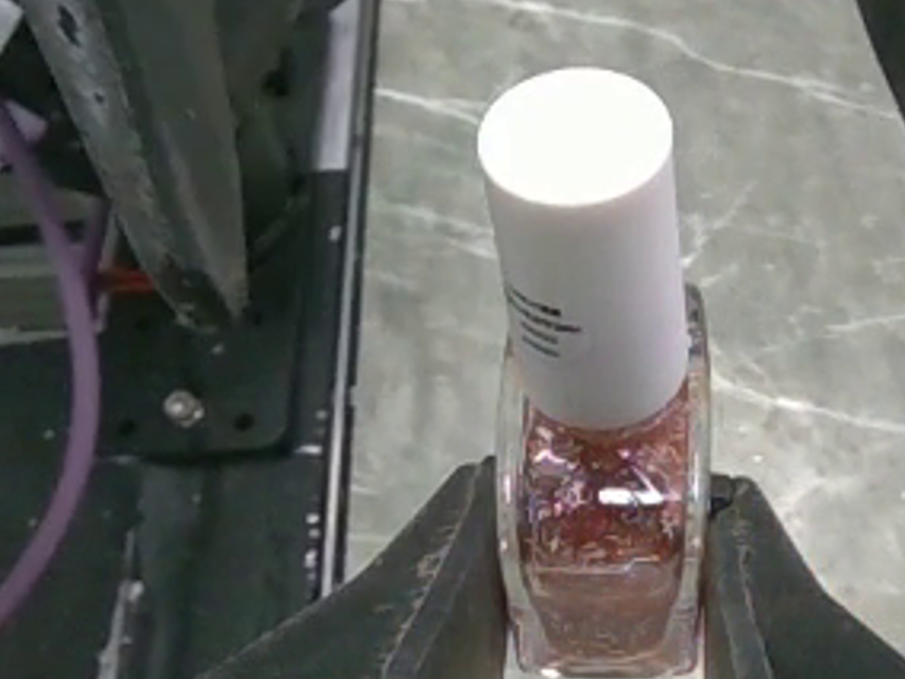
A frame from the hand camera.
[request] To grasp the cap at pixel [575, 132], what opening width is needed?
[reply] About 15 mm, judging by the image.
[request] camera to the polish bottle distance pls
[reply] 123 mm or so.
